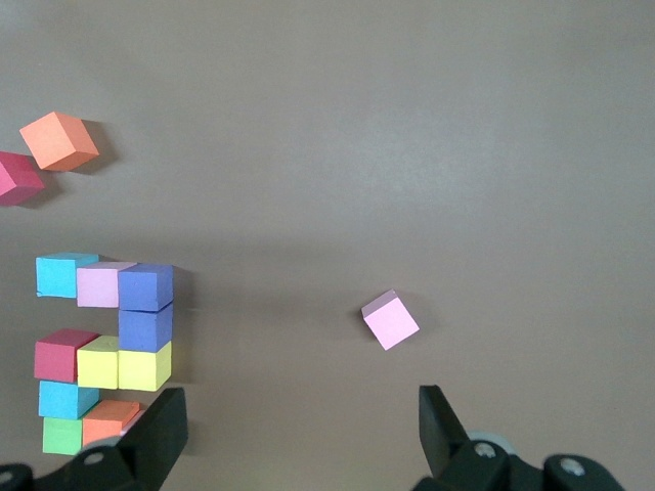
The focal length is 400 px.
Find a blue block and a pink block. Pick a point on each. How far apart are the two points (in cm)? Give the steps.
Blue block: at (64, 401), depth ≈ 60.8 cm
Pink block: at (387, 317), depth ≈ 57.8 cm
Gap across the image ≈ 51.3 cm
Depth gap = 60.8 - 57.8 = 3.0 cm
Straight-line distance = √(gap across the image² + depth gap²) = √(51.3² + 3.0²) = 51.4 cm
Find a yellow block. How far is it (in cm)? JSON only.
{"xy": [144, 370], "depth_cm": 59.9}
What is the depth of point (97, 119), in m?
0.614
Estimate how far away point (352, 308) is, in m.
0.641
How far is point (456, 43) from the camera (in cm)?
58.8
